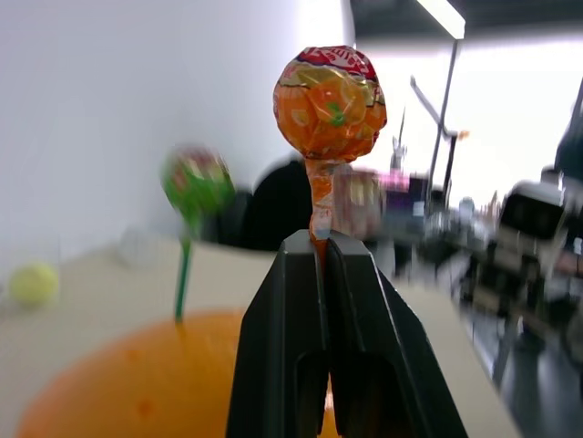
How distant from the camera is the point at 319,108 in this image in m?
0.086

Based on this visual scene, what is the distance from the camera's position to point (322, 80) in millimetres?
87

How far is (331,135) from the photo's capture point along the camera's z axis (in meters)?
0.088

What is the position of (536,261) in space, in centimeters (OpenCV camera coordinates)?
(17.9, 3.0, 25.9)

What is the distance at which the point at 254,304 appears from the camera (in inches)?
2.71

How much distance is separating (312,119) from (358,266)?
38mm

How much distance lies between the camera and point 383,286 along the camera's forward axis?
69 millimetres

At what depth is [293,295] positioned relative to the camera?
0.214 feet

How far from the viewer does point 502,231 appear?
0.281m

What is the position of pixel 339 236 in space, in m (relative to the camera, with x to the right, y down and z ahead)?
(0.012, 0.004, 0.090)

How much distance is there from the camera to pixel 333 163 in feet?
0.311

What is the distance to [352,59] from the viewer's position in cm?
9.3

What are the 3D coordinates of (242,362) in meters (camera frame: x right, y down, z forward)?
(-0.008, 0.024, 0.061)
